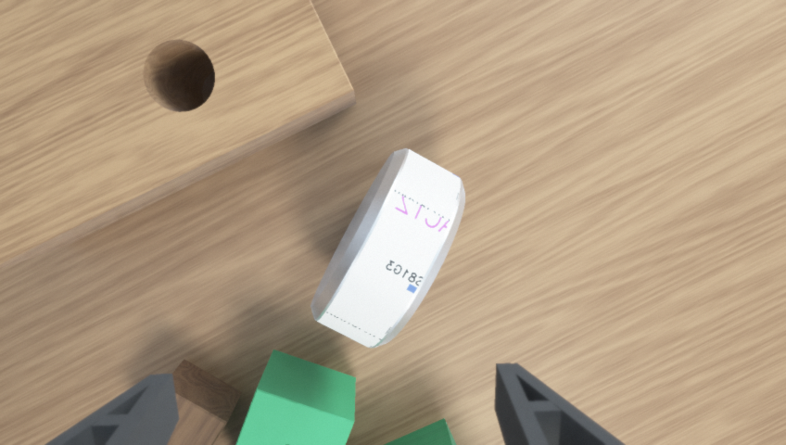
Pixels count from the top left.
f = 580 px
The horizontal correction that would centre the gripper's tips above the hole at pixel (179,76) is 9.5 centimetres.
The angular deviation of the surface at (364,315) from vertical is 58 degrees.
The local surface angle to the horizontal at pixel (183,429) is 0 degrees.
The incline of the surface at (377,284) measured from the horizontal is 9 degrees.
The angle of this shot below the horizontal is 81 degrees.
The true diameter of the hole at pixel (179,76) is 2.6 centimetres.
